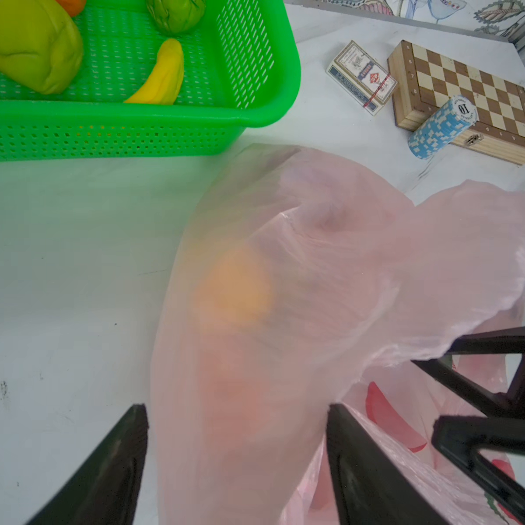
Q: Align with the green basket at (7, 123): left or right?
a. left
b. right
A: a
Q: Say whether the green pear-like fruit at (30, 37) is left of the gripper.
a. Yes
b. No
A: a
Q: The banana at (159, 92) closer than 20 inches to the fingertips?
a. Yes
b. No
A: a
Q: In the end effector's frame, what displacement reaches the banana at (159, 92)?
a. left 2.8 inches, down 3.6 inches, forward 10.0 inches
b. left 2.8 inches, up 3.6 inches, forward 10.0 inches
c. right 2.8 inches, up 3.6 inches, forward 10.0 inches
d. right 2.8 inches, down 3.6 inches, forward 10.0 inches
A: b
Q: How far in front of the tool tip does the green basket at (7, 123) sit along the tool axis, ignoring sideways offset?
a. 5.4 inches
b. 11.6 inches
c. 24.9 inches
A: a
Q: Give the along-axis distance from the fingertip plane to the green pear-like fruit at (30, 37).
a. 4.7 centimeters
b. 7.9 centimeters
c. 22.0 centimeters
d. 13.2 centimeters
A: c
